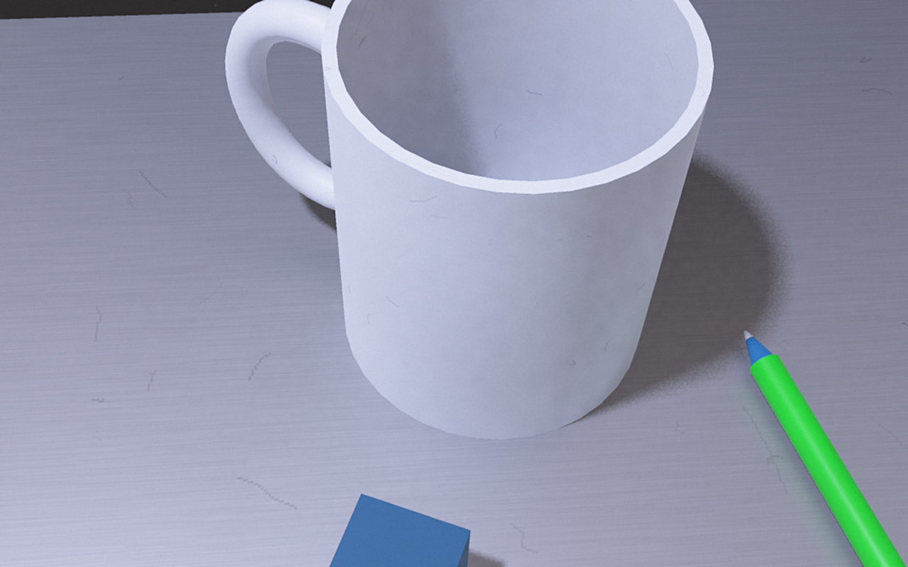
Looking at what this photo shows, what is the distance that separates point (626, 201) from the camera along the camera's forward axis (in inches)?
8.76

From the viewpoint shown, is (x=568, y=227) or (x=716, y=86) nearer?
(x=568, y=227)

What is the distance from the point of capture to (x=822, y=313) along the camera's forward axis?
0.314m

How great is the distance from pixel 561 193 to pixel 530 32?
8.1 cm

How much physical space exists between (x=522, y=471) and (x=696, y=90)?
0.106 metres

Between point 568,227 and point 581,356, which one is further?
point 581,356

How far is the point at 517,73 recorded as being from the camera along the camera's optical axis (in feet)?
0.957

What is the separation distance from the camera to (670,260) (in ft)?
1.061

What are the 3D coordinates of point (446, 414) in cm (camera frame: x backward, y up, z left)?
(-28.2, -3.2, 0.2)

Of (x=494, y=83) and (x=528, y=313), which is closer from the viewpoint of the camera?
(x=528, y=313)

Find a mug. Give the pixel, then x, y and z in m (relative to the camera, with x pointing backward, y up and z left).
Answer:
[476,254], at (-0.228, 0.006, -0.004)

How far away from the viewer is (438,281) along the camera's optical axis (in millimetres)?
239

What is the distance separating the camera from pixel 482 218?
0.219 metres

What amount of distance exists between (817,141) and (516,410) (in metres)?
0.143

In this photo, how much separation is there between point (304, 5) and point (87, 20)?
0.148 meters

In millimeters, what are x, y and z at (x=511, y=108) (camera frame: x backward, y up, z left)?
(-302, 46, -15)

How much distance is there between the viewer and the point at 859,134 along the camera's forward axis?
355 mm

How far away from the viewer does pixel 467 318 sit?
24.7 cm
